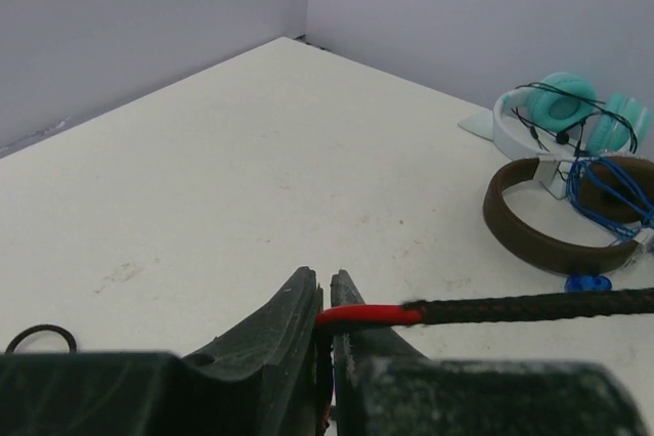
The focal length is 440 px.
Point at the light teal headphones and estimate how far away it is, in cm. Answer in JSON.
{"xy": [562, 103], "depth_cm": 59.5}
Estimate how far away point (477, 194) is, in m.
0.487
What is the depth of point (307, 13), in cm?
78.5
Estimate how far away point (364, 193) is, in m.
0.462
